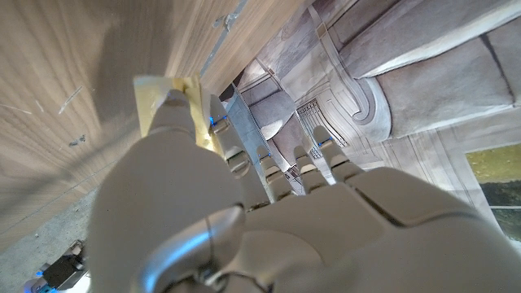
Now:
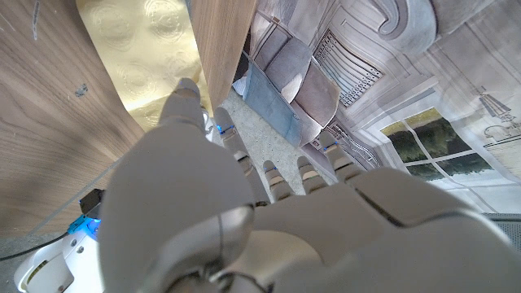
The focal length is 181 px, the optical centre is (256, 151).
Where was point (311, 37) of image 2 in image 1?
[298, 97]
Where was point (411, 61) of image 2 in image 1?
[370, 145]
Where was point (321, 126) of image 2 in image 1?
[289, 165]
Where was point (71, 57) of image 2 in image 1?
[84, 118]
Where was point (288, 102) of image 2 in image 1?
[265, 139]
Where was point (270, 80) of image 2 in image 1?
[253, 116]
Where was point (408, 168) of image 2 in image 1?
hidden
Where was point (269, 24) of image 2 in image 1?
[265, 72]
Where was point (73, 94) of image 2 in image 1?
[67, 145]
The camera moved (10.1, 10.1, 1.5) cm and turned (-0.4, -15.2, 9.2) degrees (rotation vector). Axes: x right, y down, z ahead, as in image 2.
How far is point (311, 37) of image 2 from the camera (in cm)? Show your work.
Same point in image 1: (298, 97)
Lens distortion: small, but non-square pixels can throw off triangulation
Estimated depth: about 51.4 cm
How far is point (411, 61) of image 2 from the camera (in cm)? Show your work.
Same point in image 1: (370, 145)
Lens distortion: small, but non-square pixels can throw off triangulation
Estimated depth: about 40.4 cm
